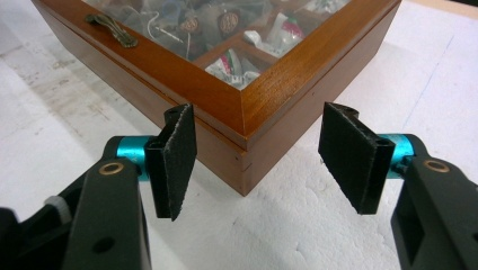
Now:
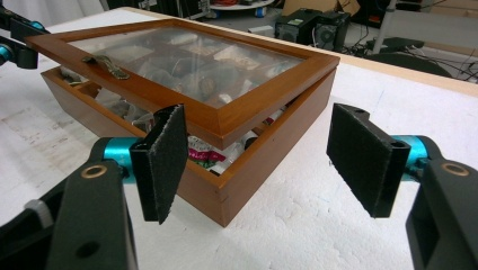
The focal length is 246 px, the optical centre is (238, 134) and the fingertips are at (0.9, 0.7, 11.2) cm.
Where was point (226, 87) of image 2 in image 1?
[253, 22]
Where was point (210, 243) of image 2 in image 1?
[226, 214]
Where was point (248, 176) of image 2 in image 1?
[278, 138]
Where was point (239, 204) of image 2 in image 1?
[263, 170]
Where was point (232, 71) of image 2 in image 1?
[262, 3]
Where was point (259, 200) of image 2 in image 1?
[287, 167]
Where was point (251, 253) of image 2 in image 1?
[275, 230]
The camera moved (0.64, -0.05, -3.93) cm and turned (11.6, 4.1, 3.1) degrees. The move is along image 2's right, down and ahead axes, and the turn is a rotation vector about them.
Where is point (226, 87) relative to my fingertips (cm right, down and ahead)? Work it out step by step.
Match in image 1: (253, 22)
Lens distortion: small
Without the rotation = (253, 22) rotated by (-11.6, -4.1, -3.1) degrees = (231, 78)
Disparity in y = 78 − 87 = -9 px, too small to triangulate
Depth by eye ≈ 20.9 cm
Right of the camera = (x − centre x) × depth ÷ focal length = (226 − 238) × 20.9 ÷ 246 = -1.0 cm
Down from the camera = (y − centre y) × depth ÷ focal length = (87 − 134) × 20.9 ÷ 246 = -4.0 cm
From the fingertips = (right, down, depth) − fingertips = (-1.0, -4.0, 20.9) − (0.9, 0.7, 11.2) = (-1.9, -4.7, 9.7) cm
Between the fingers? no
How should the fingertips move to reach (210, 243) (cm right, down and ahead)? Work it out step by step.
Match in image 1: (226, 214)
Lens distortion: small
Without the rotation = (226, 214) rotated by (-11.6, -4.1, -3.1) degrees = (212, 276)
Disparity in y = 276 − 243 = 33 px
Pixels from centre = 276 − 134 = 142 px
Depth = (focal length × move down − pixels from centre × move ahead) ÷ disparity = (246 × (-0.05) − 142 × (-3.93)) ÷ 33 = (-12.3 − (-558.06)) ÷ 33 = 545.76 ÷ 33 = 16.5 cm
Right of the camera = (x − centre x) × depth ÷ focal length = (210 − 238) × 16.5 ÷ 246 = -1.9 cm
Down from the camera = (y − centre y) × depth ÷ focal length = (243 − 134) × 16.5 ÷ 246 = 7.3 cm
From the fingertips = (right, down, depth) − fingertips = (-1.9, 7.3, 16.5) − (0.9, 0.7, 11.2) = (-2.8, 6.6, 5.3) cm
Between the fingers? no
